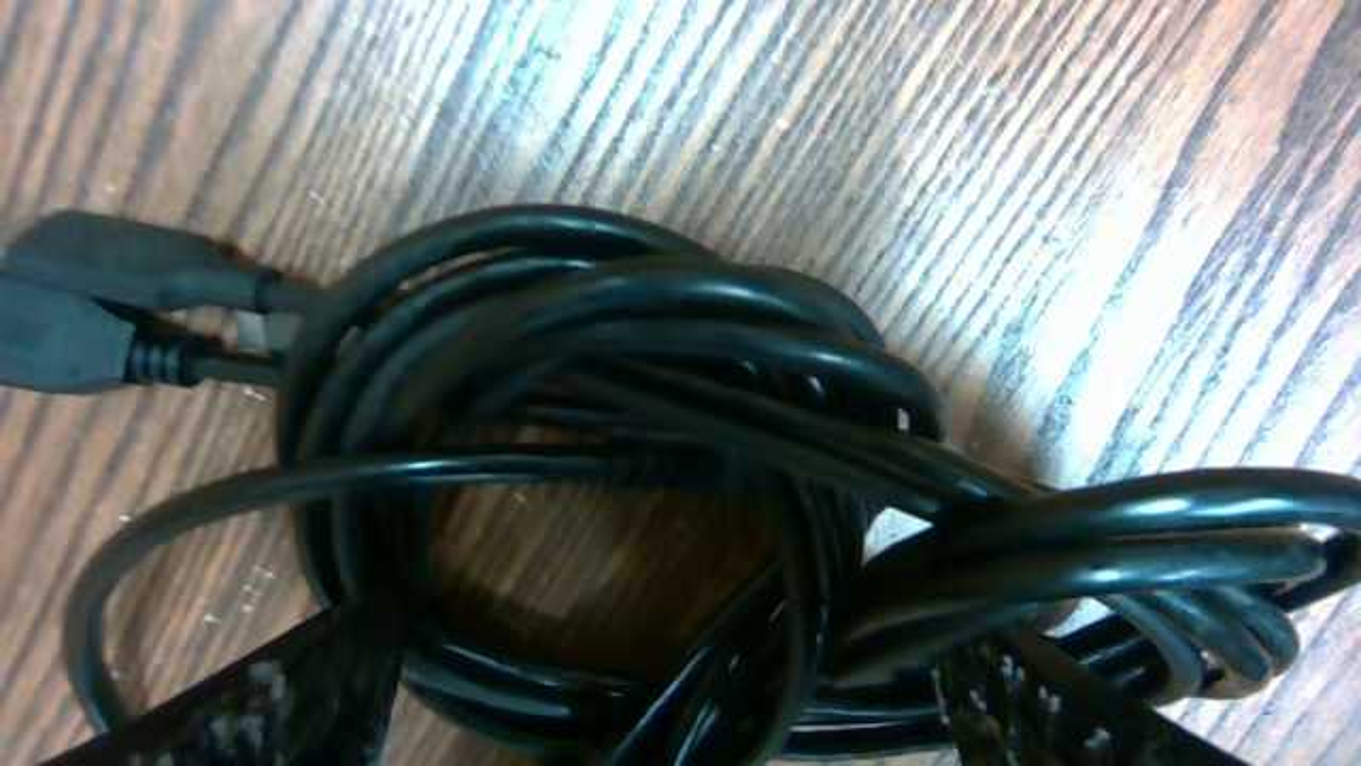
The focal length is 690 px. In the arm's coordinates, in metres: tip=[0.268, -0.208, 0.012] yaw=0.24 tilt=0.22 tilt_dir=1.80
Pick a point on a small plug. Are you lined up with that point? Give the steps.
Small plug: pixel (124, 262)
Spot straight below the gripper: (676, 556)
Offset right in the image: about -0.080 m
Offset up in the image: about 0.048 m
Image right, in the arm's axes = (cos(yaw), sin(yaw)) = (cos(0.24), sin(0.24)) = (0.971, 0.238)
Image up, in the arm's axes = (-sin(yaw), cos(yaw)) = (-0.238, 0.971)
Move = offset right * image right + offset up * image up = -0.080 * (0.971, 0.238) + 0.048 * (-0.238, 0.971) = (-0.089, 0.028) m
Goal = tip + move = (0.268, -0.208) + (-0.089, 0.028) = (0.179, -0.180) m
Distance to move = sqrt((-0.089)^2 + 0.028^2) = 0.093 m
Lined up (within 0.02 m)? 0.093 >= 0.02, so no
